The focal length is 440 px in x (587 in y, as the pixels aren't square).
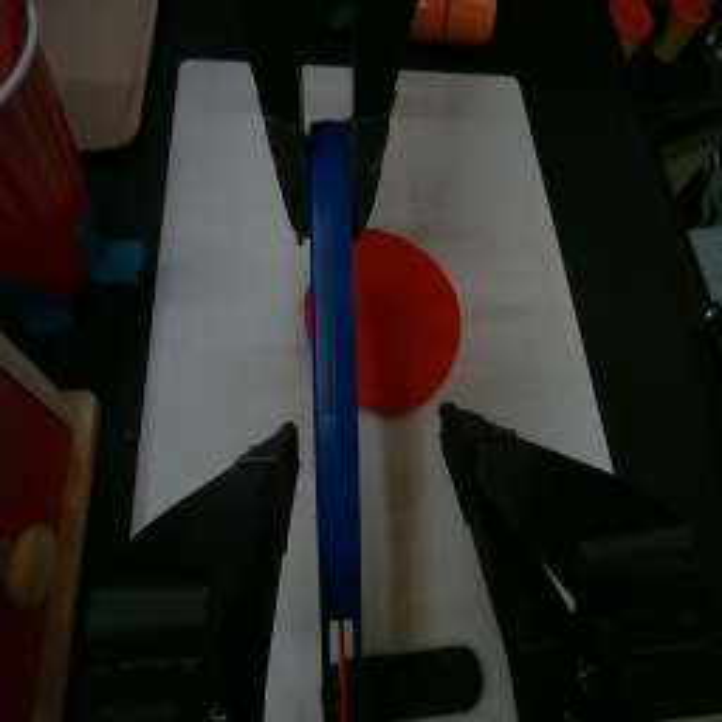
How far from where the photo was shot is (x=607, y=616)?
7.1 cm

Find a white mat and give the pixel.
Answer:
(523, 283)

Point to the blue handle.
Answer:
[334, 339]

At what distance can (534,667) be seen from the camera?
3.92 inches

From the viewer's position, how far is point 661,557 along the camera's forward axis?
0.236 feet

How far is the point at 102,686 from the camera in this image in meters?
0.068

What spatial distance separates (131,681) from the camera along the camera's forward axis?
0.225ft

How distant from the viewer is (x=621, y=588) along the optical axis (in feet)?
0.234

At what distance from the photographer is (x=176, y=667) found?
6.9 cm
